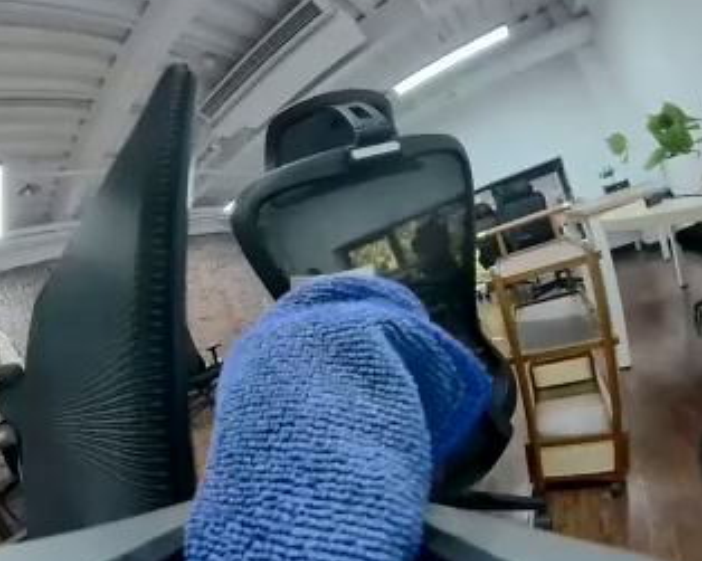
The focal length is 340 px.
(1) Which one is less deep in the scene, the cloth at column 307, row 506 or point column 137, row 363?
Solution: the cloth at column 307, row 506
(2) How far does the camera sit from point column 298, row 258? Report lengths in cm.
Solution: 57.6 cm
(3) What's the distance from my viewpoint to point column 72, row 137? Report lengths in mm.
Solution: 2443 mm
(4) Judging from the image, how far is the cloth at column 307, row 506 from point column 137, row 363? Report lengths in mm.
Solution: 98 mm
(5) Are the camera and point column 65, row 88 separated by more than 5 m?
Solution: no
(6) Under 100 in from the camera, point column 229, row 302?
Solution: no
